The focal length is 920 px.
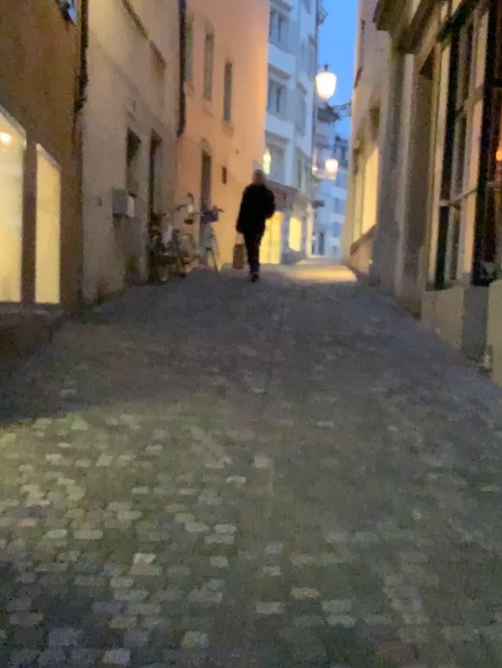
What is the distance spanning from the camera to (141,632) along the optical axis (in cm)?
248

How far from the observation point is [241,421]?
4.89 metres

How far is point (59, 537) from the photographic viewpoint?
318 cm

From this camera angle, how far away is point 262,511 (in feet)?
11.5

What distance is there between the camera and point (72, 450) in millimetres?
4279

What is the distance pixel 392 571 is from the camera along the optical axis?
115 inches

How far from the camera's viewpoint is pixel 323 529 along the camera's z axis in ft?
10.9

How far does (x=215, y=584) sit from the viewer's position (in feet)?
9.21
